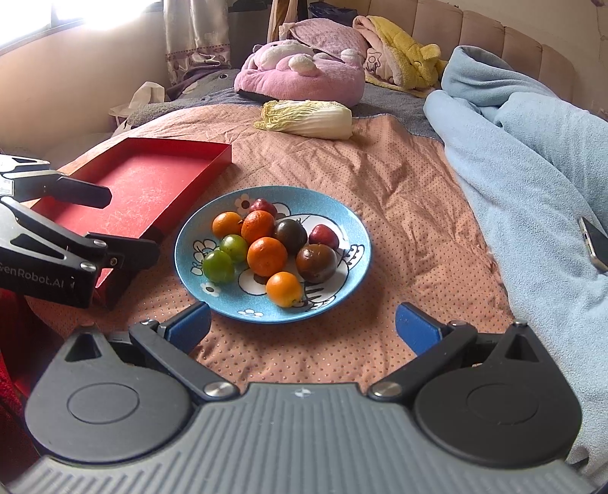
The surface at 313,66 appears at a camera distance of 581 mm.
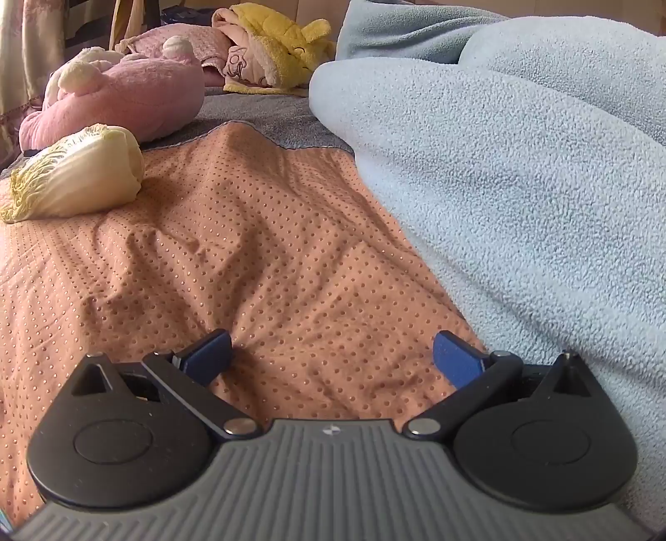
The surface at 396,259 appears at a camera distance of 158 mm.
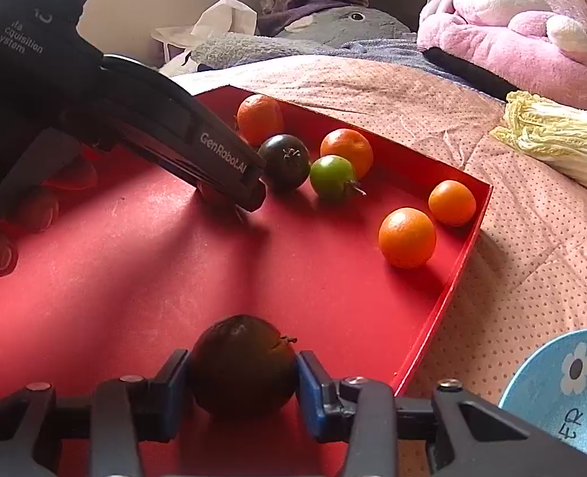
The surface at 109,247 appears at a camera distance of 219 mm.
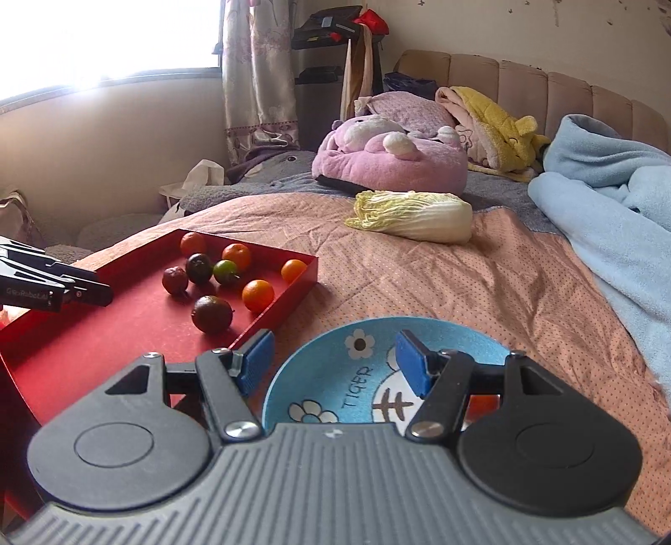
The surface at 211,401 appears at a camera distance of 66 mm.
